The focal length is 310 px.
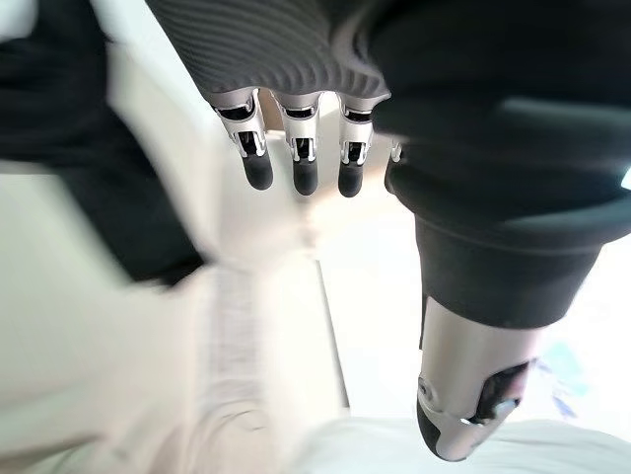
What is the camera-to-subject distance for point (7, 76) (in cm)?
23.2

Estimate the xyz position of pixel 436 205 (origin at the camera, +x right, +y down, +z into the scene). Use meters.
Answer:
(0.021, -0.009, 0.057)

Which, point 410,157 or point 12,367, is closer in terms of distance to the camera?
point 410,157

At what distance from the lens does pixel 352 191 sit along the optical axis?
7.31 inches

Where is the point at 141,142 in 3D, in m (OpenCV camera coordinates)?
(-0.231, -0.141, 0.395)

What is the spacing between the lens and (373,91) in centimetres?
8.2

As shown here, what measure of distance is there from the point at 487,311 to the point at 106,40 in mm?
527

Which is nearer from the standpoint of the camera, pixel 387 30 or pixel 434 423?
pixel 387 30

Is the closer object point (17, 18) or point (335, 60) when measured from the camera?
point (335, 60)

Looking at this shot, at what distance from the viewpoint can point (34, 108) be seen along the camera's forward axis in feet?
0.832

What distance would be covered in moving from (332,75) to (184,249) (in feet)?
1.215

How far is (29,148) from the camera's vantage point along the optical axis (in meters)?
0.263

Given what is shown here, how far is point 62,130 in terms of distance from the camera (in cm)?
28.2

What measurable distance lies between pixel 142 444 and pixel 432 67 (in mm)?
489

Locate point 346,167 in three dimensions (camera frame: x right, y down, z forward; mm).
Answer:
(14, -47, 170)

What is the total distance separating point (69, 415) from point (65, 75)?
1.050 feet

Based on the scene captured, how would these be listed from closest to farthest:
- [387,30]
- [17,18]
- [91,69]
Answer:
[387,30], [17,18], [91,69]

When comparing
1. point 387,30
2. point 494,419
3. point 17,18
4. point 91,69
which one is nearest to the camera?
point 387,30

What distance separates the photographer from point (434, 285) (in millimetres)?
67

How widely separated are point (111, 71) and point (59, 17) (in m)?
0.100

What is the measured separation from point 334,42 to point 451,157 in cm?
3.4

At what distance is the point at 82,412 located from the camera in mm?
307

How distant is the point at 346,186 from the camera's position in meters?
0.182
